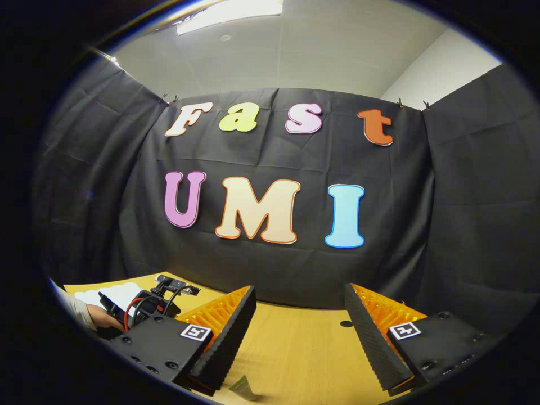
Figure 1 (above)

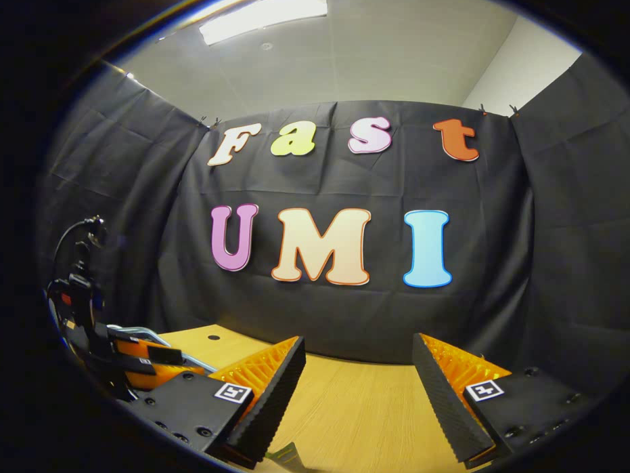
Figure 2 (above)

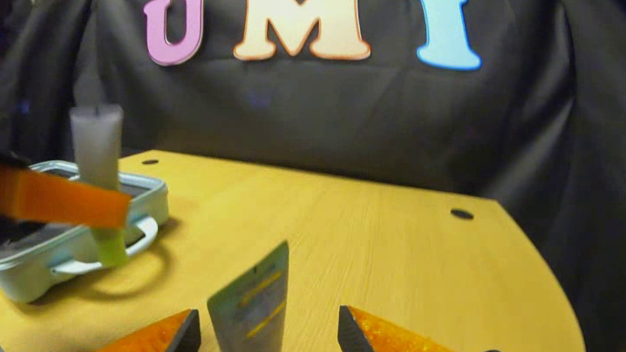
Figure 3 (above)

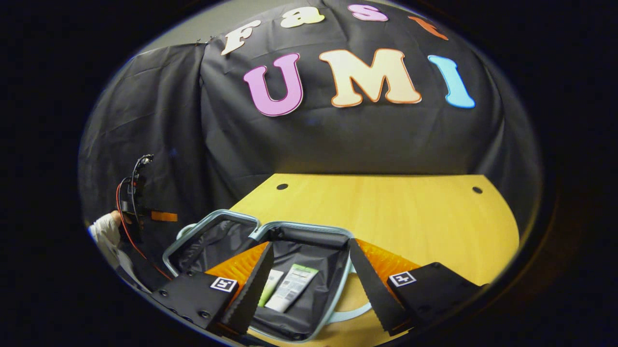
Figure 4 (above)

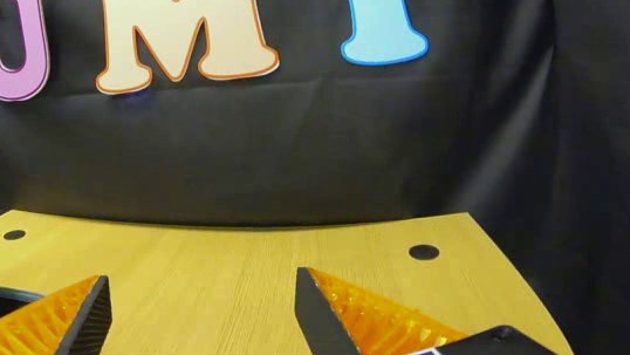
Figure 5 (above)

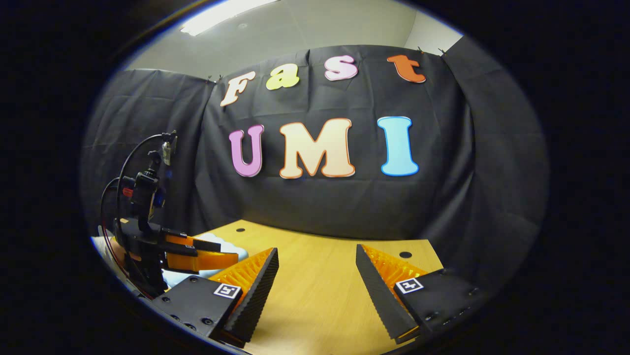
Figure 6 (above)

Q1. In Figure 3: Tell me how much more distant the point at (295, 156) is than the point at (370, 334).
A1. 70.5 centimetres farther.

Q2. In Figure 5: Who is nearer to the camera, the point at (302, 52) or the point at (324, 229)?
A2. The point at (302, 52) is closer to the camera.

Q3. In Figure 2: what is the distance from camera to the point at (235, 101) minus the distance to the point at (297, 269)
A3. Around 150.2 centimetres, I think.

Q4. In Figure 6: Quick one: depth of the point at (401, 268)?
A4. Somewhere near 9.0 centimetres.

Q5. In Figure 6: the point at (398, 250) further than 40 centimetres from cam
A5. yes

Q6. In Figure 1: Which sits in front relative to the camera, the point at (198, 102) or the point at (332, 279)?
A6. The point at (332, 279) is closest.

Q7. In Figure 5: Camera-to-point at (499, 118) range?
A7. Somewhere near 78.9 centimetres.

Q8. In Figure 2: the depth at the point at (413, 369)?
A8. 60.3 centimetres.

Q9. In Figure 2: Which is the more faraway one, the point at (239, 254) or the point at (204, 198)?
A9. The farther one is the point at (204, 198).

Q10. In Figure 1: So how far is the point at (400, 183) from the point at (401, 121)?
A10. It comes to 48.7 centimetres.

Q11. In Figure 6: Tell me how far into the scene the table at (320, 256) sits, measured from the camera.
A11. 60.2 centimetres from the camera.

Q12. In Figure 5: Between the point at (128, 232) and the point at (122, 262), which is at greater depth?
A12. Looks like the point at (128, 232).

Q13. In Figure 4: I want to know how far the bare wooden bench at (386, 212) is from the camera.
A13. It's about 44.6 centimetres away.

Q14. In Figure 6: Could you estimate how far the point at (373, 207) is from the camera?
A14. The depth is 70.2 centimetres.

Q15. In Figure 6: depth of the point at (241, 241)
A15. About 71.4 centimetres from the camera.

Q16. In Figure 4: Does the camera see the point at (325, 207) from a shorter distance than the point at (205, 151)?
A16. yes

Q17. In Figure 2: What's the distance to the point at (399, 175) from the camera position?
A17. I'd say 78.8 centimetres.

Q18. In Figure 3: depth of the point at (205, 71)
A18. 77.5 centimetres or so.

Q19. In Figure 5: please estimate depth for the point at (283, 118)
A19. I'd say 72.1 centimetres.

